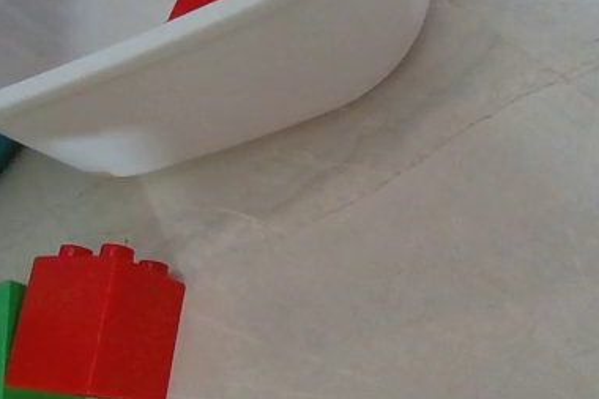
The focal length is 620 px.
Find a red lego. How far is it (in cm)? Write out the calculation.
Position in the image: (100, 314)
Endpoints: (23, 308), (175, 335)
Span in the image = sqrt((175 - 23)**2 + (335 - 308)**2) = 154 px
Real span ~ 4.3 cm
Distance = focal length * real span / span in the image = 620 * 4.3 / 154 = 17.3 cm
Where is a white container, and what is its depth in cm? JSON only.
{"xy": [22, 7], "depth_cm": 22.5}
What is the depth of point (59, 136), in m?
0.171
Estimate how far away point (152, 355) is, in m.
0.183
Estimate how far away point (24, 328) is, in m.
0.174
